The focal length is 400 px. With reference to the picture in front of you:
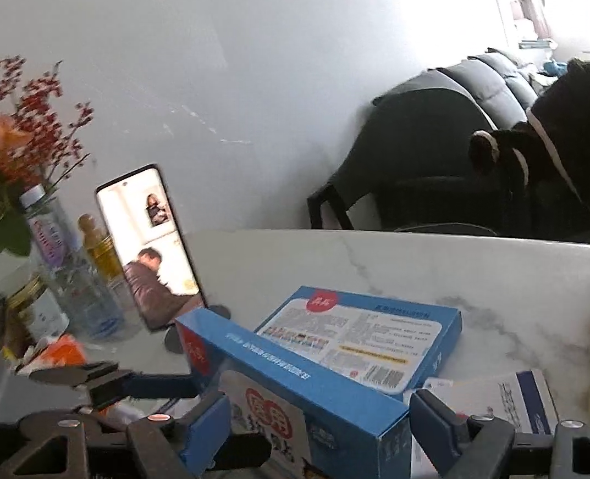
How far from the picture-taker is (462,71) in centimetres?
170.4

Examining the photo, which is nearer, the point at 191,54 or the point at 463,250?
the point at 463,250

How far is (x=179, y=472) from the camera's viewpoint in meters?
0.066

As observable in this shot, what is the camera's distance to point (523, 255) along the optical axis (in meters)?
0.390

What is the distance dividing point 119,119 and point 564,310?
29.44 inches

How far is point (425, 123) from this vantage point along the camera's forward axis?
40.85 inches

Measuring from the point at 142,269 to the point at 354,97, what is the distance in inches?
41.47

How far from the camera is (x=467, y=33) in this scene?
2.187m

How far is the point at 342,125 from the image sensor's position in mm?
1219

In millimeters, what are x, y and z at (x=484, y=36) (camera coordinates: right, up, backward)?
(1308, 1521, -2492)

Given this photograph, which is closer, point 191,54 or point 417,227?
point 191,54

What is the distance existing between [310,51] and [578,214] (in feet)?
2.700

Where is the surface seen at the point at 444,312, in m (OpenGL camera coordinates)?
(0.122, -0.058, -0.318)

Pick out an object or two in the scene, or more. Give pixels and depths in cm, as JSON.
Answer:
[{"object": "flat blue box", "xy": [359, 340], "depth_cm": 32.2}, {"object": "propped phone", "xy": [150, 247], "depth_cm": 39.5}]

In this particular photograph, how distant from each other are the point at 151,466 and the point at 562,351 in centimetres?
30.5

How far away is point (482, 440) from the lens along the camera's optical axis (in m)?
0.078

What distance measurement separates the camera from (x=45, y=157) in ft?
1.637

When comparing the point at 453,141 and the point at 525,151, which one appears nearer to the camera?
the point at 525,151
